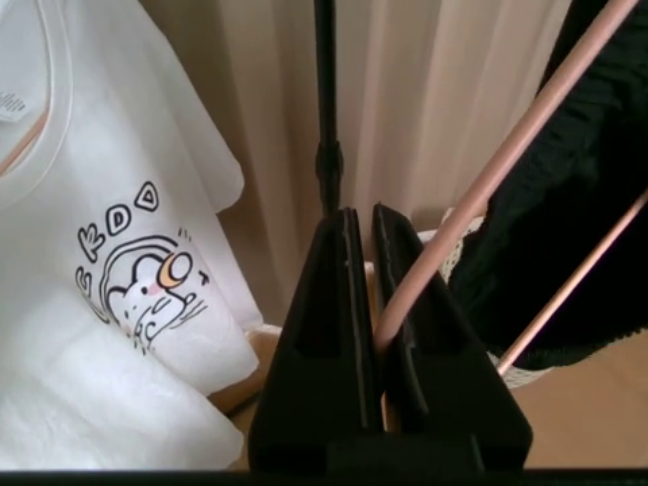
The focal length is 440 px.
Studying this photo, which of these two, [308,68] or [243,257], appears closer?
[308,68]

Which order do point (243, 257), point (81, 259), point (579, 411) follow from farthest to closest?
1. point (579, 411)
2. point (243, 257)
3. point (81, 259)

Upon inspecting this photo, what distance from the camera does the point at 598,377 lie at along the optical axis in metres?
1.183

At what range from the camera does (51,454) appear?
13.30 inches

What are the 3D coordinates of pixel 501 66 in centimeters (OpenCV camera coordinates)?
(40.8, -40.5, 100.2)

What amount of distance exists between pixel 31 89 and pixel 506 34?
91.4 centimetres

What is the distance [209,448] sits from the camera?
707mm

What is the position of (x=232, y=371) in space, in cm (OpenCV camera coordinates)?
(-17.1, 24.3, 83.2)

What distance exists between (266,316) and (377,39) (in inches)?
29.15

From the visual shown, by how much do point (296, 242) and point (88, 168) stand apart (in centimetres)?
73.1

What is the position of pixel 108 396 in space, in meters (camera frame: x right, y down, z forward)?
(-0.211, 0.150, 0.432)

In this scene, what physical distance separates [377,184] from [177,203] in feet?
2.134

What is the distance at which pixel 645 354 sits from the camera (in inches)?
48.07

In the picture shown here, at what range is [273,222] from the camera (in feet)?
2.900

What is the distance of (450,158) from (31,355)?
106.1 centimetres

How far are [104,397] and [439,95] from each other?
81.2cm

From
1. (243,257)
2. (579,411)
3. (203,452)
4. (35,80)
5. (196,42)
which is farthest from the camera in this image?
(579,411)

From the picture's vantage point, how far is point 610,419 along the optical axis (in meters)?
1.115

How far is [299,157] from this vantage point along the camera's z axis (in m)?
0.884

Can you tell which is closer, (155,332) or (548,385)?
(155,332)

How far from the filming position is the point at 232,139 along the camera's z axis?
2.184 feet

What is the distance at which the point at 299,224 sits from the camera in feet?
3.482

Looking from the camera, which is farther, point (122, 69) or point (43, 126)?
point (122, 69)
